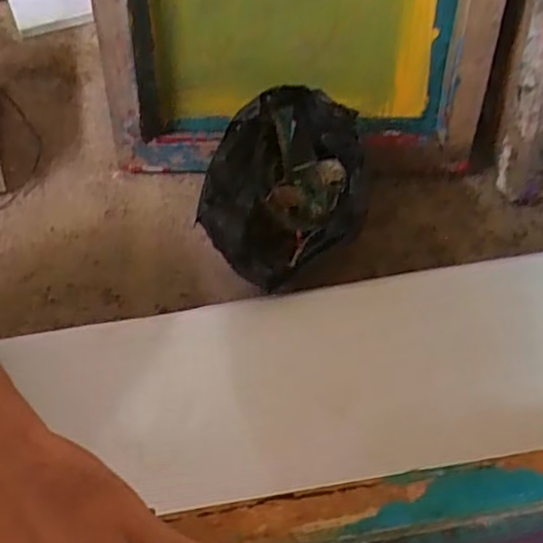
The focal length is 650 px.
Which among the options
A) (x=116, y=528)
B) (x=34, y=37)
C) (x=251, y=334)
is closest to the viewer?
(x=116, y=528)

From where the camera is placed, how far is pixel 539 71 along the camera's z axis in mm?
552

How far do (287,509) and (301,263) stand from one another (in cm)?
21.0

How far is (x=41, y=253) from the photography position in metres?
0.617

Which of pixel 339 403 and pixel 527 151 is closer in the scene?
pixel 339 403

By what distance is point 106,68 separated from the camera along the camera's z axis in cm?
61.5

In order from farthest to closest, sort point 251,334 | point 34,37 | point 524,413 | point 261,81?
point 34,37 → point 261,81 → point 251,334 → point 524,413

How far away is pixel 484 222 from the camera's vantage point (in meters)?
0.640

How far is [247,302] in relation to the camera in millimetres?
557

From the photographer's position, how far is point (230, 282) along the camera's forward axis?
58.7 cm

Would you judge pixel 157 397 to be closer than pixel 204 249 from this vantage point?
Yes

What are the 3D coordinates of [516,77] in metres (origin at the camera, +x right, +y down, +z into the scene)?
(0.217, -0.172, 0.579)

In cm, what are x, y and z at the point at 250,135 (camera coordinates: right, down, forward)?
(-1.9, -12.7, 60.5)

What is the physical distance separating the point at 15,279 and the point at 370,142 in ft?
1.213

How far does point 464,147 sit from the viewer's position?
0.641 m

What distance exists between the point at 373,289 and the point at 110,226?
10.58 inches

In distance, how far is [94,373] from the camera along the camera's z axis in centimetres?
50.2

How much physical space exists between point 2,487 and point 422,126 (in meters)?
0.513

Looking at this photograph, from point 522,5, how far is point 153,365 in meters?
0.430

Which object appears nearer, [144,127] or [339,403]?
[339,403]

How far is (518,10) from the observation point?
558 mm

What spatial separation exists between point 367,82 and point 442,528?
417 mm

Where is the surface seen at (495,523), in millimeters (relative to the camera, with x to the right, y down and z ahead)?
(148, 167, 434)
